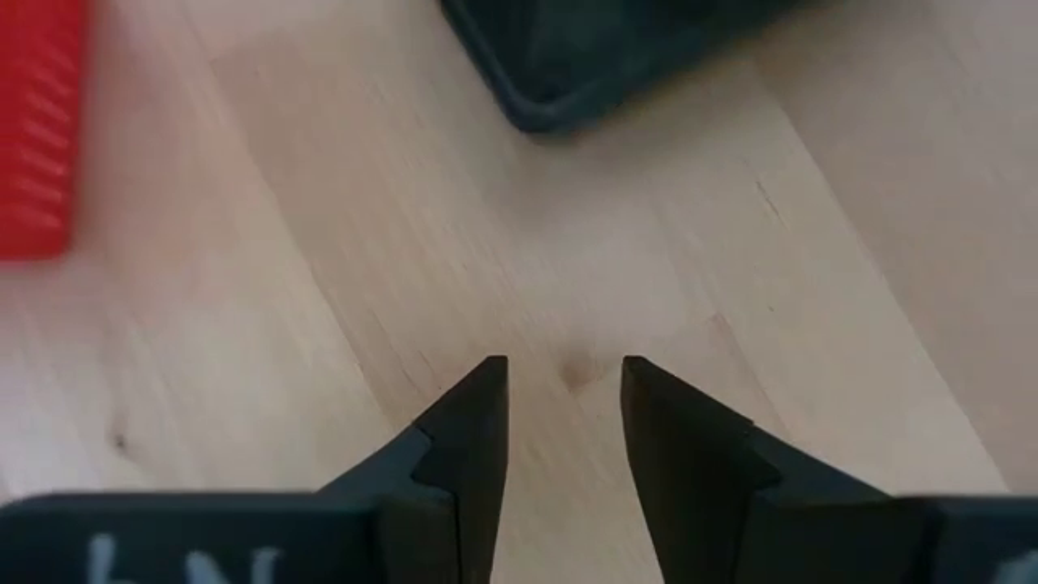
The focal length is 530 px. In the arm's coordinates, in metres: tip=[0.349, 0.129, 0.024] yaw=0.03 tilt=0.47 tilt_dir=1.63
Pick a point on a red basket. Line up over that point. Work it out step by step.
Red basket: pixel (36, 130)
Where the gripper would land: (561, 376)
Gap right in the picture ≈ -0.130 m
Gap up in the picture ≈ 0.061 m
Picture right, in the arm's axes = (cos(yaw), sin(yaw)) = (cos(0.03), sin(0.03)) = (1.000, 0.030)
Picture up, in the arm's axes = (-sin(yaw), cos(yaw)) = (-0.030, 1.000)
Move = gap right * picture right + gap up * picture up = -0.130 * (1.000, 0.030) + 0.061 * (-0.030, 1.000) = (-0.132, 0.057) m
Goal = tip + move = (0.349, 0.129) + (-0.132, 0.057) = (0.217, 0.186) m
Length of the move = sqrt((-0.132)^2 + 0.057^2) = 0.144 m
Lined up already (within 0.02 m)? 0.144 >= 0.02, so no
